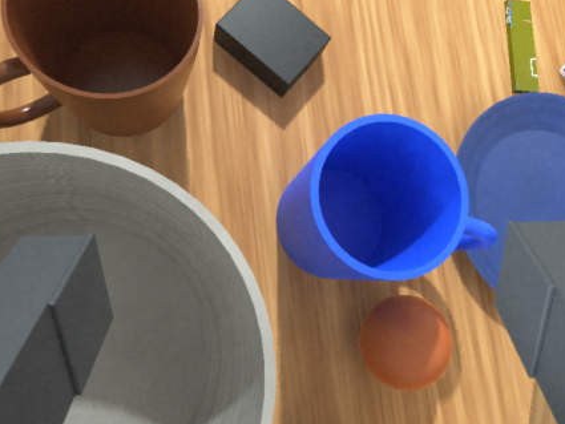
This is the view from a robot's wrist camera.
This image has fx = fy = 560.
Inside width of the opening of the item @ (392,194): 8 centimeters
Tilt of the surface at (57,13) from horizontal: 84 deg
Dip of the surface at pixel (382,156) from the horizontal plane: 89 deg
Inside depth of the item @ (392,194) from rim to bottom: 11 centimeters
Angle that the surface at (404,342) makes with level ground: 24 deg
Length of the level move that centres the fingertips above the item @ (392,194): 9 centimeters
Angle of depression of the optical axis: 77 deg
